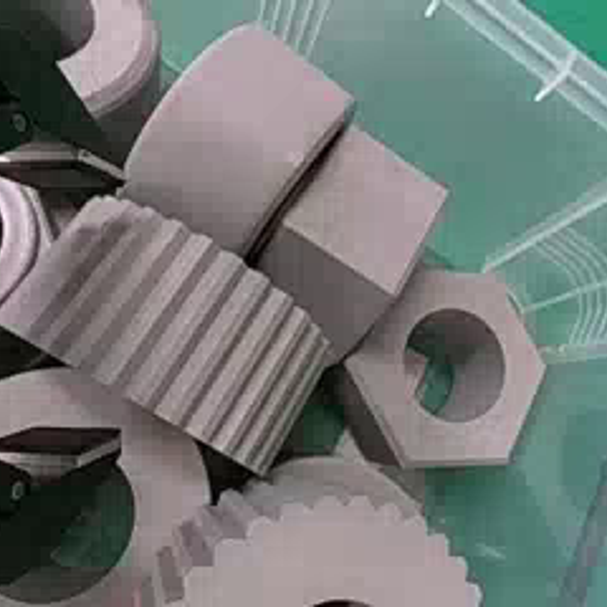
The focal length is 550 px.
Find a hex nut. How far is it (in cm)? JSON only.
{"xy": [453, 307], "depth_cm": 24.5}
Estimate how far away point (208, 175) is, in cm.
17.7
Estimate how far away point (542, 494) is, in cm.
21.2
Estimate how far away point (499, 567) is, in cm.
20.9
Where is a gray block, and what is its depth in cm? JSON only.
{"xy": [340, 256], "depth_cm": 18.9}
